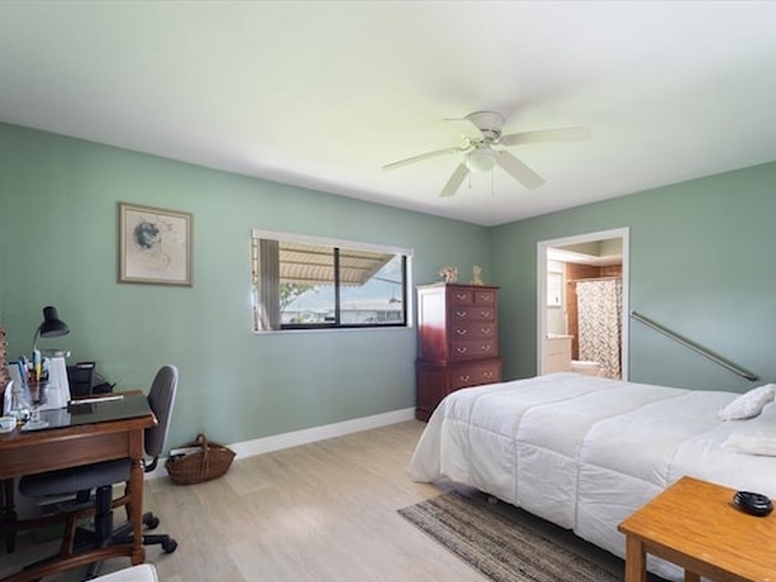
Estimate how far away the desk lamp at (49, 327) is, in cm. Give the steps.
Endpoints: (33, 346), (70, 328)
Actual span ≈ 21.8 cm
Span in the image = sqrt((70 - 33)^2 + (346 - 328)^2) = 41 px
Focal length ≈ 380 px
Depth = focal length * actual span / span in the image = 380 * 21.8 / 41 = 202.0 cm
